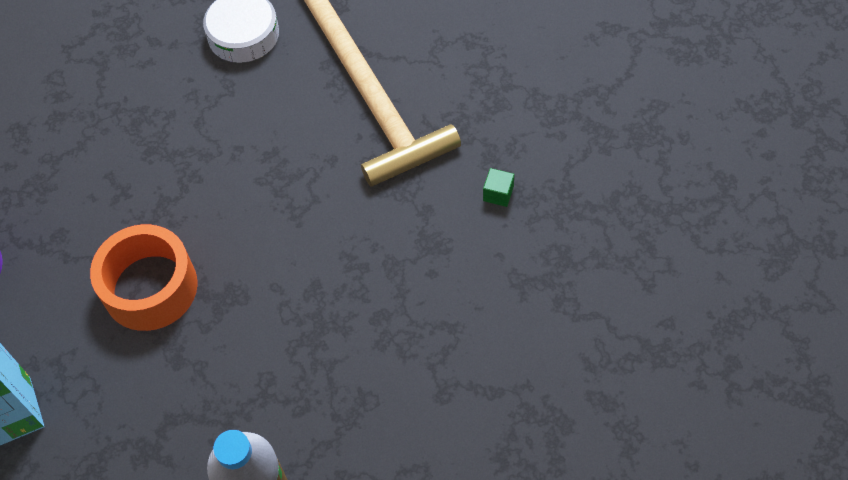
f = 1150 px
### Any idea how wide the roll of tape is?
0.10 meters

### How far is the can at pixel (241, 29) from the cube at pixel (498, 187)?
0.36 meters

